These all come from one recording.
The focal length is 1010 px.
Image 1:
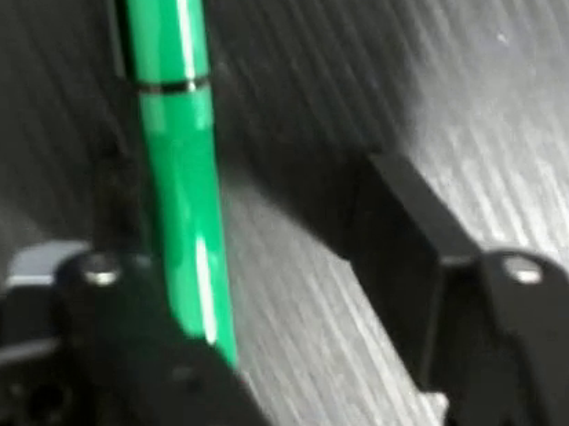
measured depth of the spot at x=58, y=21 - 15.6 cm
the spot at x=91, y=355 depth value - 10.4 cm
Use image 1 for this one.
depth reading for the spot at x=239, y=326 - 18.1 cm
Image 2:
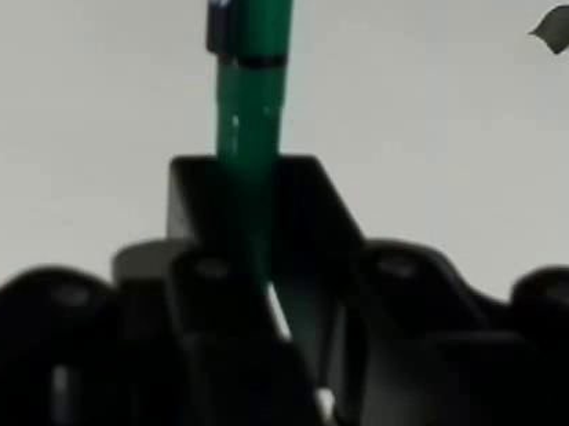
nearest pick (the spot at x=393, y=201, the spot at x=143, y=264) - The spot at x=143, y=264
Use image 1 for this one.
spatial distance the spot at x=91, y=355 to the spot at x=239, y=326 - 7.8 cm
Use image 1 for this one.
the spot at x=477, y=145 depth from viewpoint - 17.7 cm
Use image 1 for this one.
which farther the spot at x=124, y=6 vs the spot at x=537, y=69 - The spot at x=537, y=69
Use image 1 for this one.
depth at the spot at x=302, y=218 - 17.6 cm
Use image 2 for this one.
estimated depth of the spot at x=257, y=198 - 15.9 cm
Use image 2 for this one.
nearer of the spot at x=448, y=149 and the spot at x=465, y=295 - The spot at x=465, y=295
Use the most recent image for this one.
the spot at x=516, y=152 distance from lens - 58.0 cm
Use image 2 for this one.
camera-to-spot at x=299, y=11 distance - 51.3 cm
